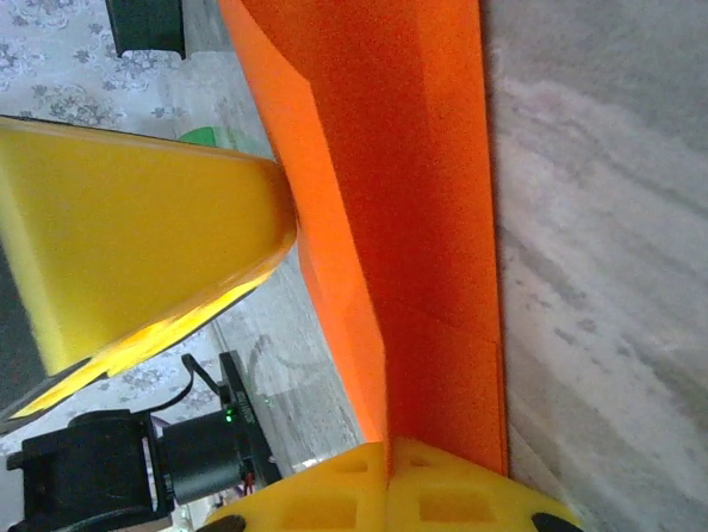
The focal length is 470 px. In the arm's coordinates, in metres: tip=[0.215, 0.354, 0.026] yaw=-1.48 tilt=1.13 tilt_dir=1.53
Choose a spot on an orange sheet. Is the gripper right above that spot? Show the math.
Orange sheet: at (370, 88)
Where the gripper would land: (434, 447)
Gap right in the picture ≈ -0.002 m
Gap up in the picture ≈ 0.069 m
Picture right, in the arm's axes = (cos(yaw), sin(yaw)) = (cos(-1.48), sin(-1.48)) = (0.091, -0.996)
Picture up, in the arm's axes = (-sin(yaw), cos(yaw)) = (0.996, 0.091)
Move = gap right · picture right + gap up · picture up = -0.002 · (0.091, -0.996) + 0.069 · (0.996, 0.091) = (0.069, 0.008) m
Target = tip + move = (0.215, 0.354) + (0.069, 0.008) = (0.284, 0.362) m
Length of the move = √(0.069² + 0.008²) = 0.069 m
Lined up (within 0.02 m)? 0.069 ≥ 0.02, so no
